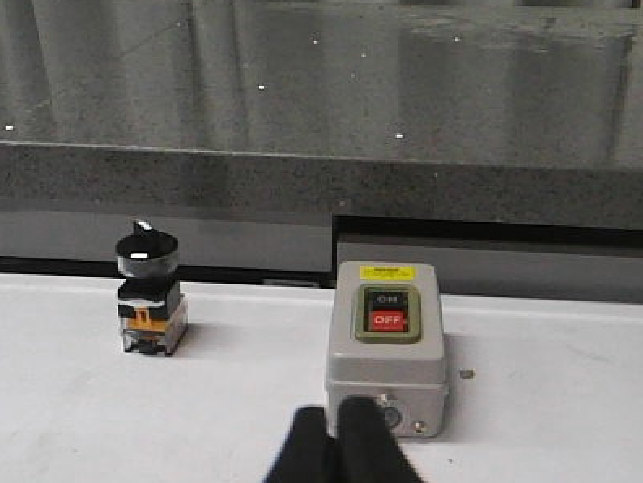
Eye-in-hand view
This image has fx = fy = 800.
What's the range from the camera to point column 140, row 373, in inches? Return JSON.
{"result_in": 17.7}

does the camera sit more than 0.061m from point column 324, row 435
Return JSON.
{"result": true}

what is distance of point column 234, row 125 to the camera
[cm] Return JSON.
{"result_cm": 55.3}

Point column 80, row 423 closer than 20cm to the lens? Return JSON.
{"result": false}

